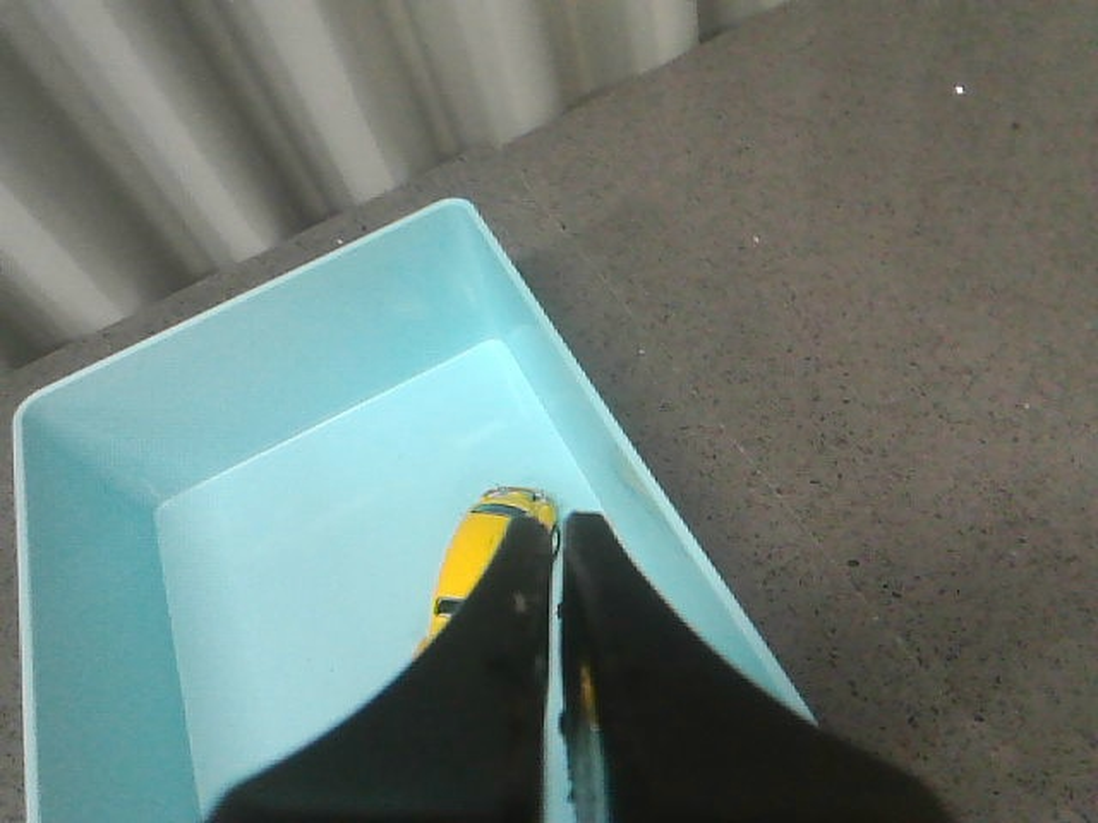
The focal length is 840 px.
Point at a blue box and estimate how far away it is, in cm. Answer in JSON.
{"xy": [246, 489], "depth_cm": 46.0}
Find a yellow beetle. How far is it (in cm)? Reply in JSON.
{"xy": [474, 544], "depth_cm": 37.4}
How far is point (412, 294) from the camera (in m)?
0.45
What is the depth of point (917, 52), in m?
0.60
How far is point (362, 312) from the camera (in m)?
0.44
